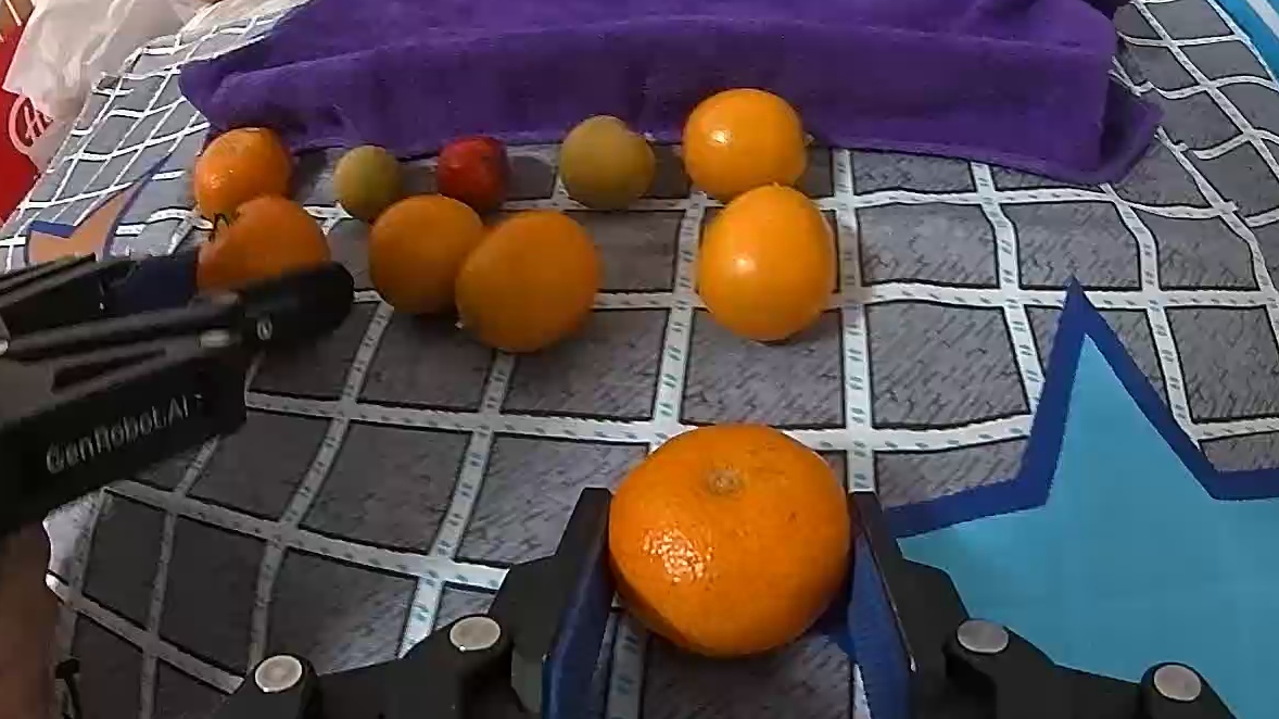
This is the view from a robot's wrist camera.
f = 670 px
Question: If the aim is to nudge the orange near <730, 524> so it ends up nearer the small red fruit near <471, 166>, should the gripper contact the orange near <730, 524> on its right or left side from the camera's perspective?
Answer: right

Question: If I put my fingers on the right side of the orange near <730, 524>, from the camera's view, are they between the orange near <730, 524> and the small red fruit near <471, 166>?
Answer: no

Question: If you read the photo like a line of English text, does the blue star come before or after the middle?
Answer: after

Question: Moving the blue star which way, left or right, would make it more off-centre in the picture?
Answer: right

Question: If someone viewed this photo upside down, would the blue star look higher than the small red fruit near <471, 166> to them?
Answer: yes

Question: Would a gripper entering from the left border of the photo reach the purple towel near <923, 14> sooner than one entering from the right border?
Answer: no

